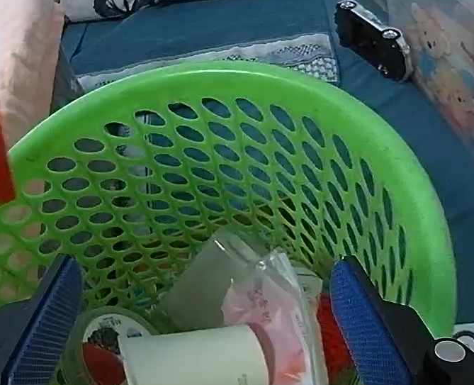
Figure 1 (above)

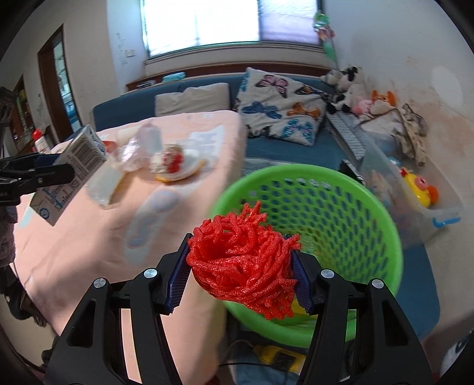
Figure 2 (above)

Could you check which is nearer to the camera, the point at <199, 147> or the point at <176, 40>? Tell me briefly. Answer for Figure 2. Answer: That would be the point at <199, 147>.
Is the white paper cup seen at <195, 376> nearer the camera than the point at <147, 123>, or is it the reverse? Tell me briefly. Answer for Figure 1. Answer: Closer: the white paper cup seen at <195, 376>
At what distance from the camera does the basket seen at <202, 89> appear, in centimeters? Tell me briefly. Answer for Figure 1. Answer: About 27.8 cm from the camera.
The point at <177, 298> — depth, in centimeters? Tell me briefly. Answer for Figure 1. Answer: Around 34.2 cm.
